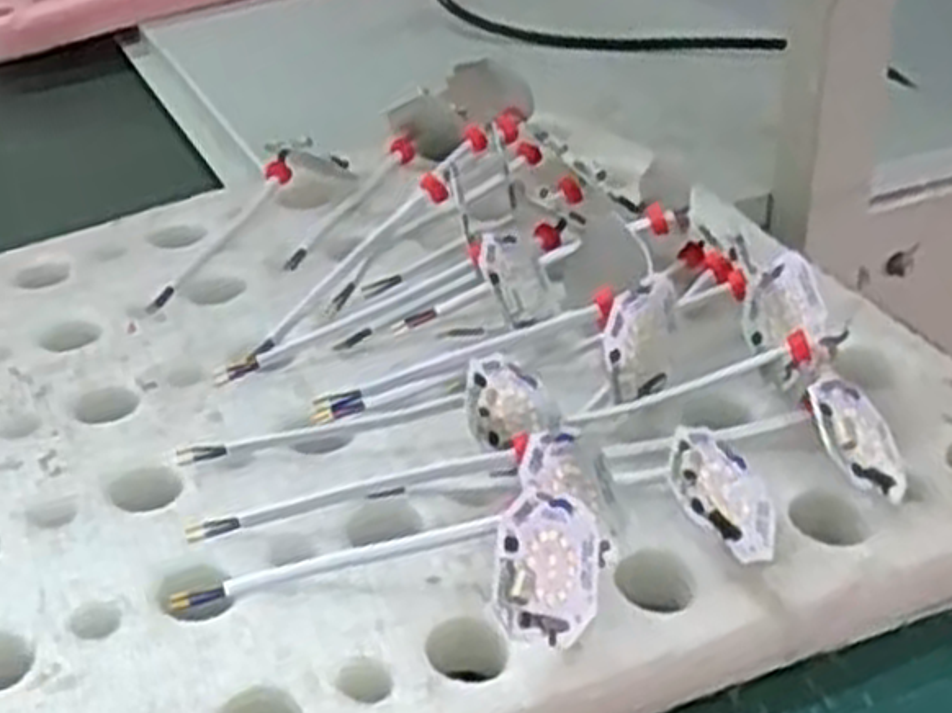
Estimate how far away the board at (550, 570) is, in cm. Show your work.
Endpoints: (552, 494), (553, 647)
Actual span ≈ 4.8 cm
Apparent span = √((553 − 552)² + (647 − 494)²) = 153 px
Focal length ≈ 1280 px
Depth = focal length × actual span ÷ apparent span = 1280 × 4.8 ÷ 153 = 40.2 cm
